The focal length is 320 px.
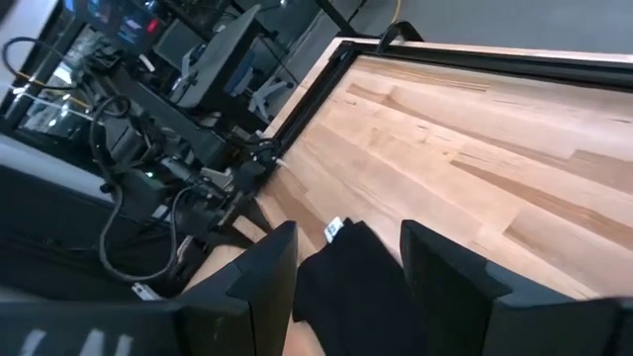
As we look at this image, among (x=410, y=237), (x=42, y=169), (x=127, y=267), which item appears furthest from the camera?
(x=42, y=169)

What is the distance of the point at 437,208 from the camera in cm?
40.9

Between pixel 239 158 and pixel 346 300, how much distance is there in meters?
0.441

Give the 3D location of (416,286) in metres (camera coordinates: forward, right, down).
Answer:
(0.092, 0.027, 0.031)

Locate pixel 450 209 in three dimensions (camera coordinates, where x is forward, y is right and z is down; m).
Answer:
(0.396, 0.157, 0.038)

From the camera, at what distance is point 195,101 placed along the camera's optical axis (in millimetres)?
1185

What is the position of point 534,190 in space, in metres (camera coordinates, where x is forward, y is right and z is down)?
(0.336, 0.223, 0.012)

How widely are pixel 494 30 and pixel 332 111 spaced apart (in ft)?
5.013

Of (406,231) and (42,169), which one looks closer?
(406,231)

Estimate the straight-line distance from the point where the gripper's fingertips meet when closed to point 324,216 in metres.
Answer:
0.453

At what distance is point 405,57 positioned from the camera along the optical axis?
617 millimetres

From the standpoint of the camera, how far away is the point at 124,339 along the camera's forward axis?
0.037 meters

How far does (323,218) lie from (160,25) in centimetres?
104.3

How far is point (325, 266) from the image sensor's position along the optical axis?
0.471m

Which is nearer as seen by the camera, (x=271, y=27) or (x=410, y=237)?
(x=410, y=237)

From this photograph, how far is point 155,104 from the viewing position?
1.825ft

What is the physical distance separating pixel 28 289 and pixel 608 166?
91.0 cm

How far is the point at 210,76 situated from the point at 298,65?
7.892ft

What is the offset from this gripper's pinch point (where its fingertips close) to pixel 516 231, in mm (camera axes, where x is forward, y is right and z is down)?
(220, 189, 36)

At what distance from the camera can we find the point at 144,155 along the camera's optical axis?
427 mm

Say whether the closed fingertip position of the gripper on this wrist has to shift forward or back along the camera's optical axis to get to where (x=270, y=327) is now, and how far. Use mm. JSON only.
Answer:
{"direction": "back", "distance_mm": 37}

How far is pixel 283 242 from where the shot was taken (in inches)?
3.43

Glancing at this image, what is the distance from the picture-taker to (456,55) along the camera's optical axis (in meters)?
0.510

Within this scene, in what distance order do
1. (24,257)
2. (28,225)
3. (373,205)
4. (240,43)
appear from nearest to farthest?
(373,205) < (24,257) < (240,43) < (28,225)

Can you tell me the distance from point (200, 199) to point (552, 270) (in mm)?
429

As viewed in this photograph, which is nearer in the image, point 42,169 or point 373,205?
point 373,205

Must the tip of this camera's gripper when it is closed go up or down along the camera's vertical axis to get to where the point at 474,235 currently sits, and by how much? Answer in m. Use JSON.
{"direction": "down", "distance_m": 0.045}
